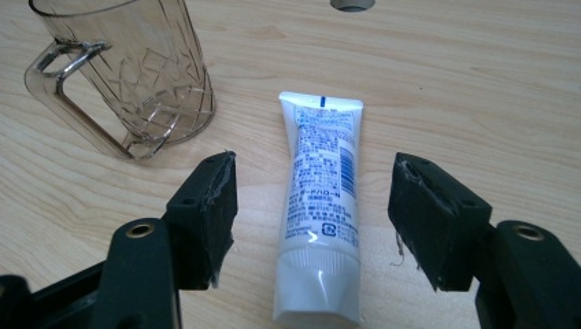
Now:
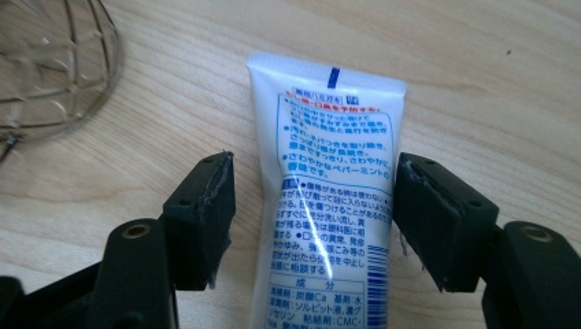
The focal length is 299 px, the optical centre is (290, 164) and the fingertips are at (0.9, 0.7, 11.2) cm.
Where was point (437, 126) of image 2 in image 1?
[384, 122]
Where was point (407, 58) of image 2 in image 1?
[364, 95]
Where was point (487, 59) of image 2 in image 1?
[408, 92]
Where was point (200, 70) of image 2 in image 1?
[255, 110]
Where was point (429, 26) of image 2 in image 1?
[374, 82]
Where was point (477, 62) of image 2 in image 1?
[403, 94]
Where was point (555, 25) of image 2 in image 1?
[445, 75]
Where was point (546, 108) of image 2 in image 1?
[447, 110]
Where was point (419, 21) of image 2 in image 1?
[369, 80]
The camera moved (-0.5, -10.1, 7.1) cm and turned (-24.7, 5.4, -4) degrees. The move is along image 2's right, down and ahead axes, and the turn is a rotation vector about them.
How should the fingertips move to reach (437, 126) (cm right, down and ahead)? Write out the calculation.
Match in image 1: (384, 122)
Lens distortion: small
Corrected for the turn = (384, 122) rotated by (24.7, -5.4, 4) degrees = (374, -17)
Shift in y = -17 - 126 = -143 px
Pixels from centre = -17 - 164 = -181 px
Depth = (focal length · move down - pixels from centre · move ahead) / shift = (299 · (-10.1) - (-181) · 7.1) / (-143) = (-3019.9 - (-1285.1)) / (-143) = -1734.8 / (-143) = 12.1 cm
Right of the camera = (x - centre x) · depth / focal length = (437 - 290) · 12.1 / 299 = 5.9 cm
Down from the camera = (y - centre y) · depth / focal length = (126 - 164) · 12.1 / 299 = -1.5 cm
Offset = (right, down, depth) - fingertips = (5.9, -1.5, 12.1) - (0.9, 0.7, 11.2) = (5.0, -2.2, 0.9) cm
Would closing now pinch that exact spot? no
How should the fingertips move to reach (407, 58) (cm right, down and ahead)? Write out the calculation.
Match in image 1: (364, 95)
Lens distortion: small
Corrected for the turn = (364, 95) rotated by (24.7, -5.4, 4) degrees = (358, -57)
Shift in y = -57 - 58 = -115 px
Pixels from centre = -57 - 164 = -221 px
Depth = (focal length · move down - pixels from centre · move ahead) / shift = (299 · (-10.1) - (-221) · 7.1) / (-115) = (-3019.9 - (-1569.1)) / (-115) = -1450.8 / (-115) = 12.6 cm
Right of the camera = (x - centre x) · depth / focal length = (407 - 290) · 12.6 / 299 = 4.9 cm
Down from the camera = (y - centre y) · depth / focal length = (58 - 164) · 12.6 / 299 = -4.5 cm
Offset = (right, down, depth) - fingertips = (4.9, -4.5, 12.6) - (0.9, 0.7, 11.2) = (4.0, -5.2, 1.4) cm
Would closing now pinch that exact spot? no
